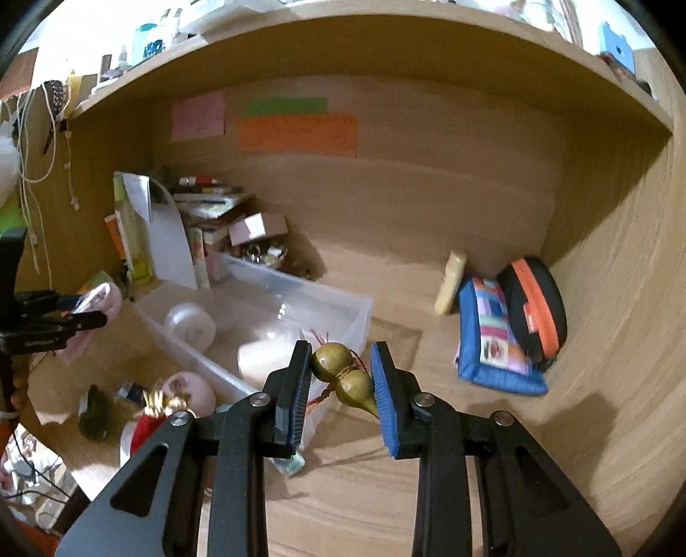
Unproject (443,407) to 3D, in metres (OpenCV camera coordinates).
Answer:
(0.033, 0.038, 0.072)

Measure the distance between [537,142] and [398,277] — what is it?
1.043ft

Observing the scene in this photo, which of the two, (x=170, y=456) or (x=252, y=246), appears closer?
(x=170, y=456)

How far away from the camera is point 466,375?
255 mm

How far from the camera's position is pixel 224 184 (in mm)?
428

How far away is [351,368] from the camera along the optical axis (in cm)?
11.2

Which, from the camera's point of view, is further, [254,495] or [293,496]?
[293,496]

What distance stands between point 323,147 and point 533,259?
342 mm

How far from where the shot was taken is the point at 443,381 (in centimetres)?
29.3

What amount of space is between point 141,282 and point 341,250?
39.2 centimetres

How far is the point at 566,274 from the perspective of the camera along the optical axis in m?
0.25

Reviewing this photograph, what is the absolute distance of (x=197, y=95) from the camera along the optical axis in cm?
34.6

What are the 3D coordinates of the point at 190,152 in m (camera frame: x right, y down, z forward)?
(-0.295, -0.262, 0.416)

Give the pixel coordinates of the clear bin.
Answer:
(335,300)

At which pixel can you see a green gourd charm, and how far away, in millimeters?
[345, 377], 107 millimeters

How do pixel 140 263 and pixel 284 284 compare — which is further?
pixel 140 263

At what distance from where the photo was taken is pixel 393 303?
1.373ft

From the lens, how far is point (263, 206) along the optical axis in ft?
1.45

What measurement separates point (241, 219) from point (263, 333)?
20.7 cm
